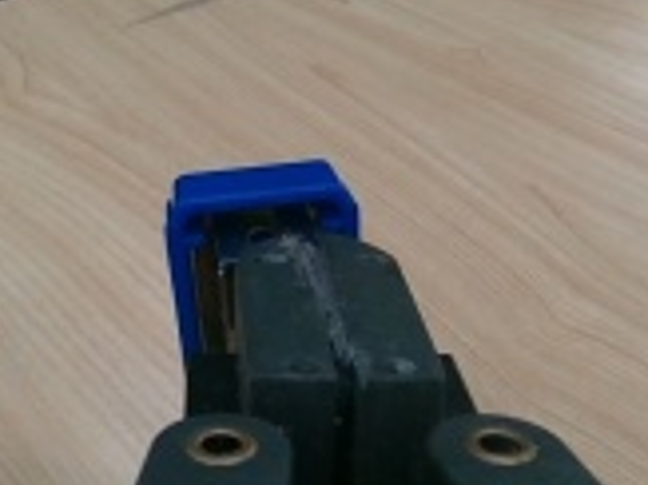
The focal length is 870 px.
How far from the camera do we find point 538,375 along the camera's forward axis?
0.840 feet

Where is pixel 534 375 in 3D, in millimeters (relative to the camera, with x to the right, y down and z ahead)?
(60, 39, 256)

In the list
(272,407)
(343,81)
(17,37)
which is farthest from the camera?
(17,37)

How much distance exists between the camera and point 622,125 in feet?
1.153

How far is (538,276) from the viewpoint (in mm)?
287

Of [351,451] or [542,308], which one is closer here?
[351,451]

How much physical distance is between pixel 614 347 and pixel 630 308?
0.018 meters

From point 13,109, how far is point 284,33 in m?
0.130

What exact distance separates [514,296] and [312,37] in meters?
0.181

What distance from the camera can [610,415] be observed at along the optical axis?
9.69 inches

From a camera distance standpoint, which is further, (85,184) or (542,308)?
(85,184)

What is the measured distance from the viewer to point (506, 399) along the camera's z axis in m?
0.249

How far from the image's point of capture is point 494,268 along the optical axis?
0.949 ft

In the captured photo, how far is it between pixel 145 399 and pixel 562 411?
118 mm

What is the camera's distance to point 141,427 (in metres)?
0.239

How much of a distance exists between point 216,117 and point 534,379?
172 millimetres

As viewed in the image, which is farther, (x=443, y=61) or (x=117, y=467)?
(x=443, y=61)

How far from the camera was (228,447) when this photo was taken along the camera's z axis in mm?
71

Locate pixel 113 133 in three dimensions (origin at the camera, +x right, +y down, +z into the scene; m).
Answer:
(-0.087, -0.045, 0.348)

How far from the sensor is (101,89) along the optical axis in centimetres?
37.2

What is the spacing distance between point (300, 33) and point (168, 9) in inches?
2.80

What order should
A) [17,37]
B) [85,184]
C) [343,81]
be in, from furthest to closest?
[17,37]
[343,81]
[85,184]

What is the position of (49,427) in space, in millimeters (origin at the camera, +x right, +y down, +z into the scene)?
(-79, 53, 239)
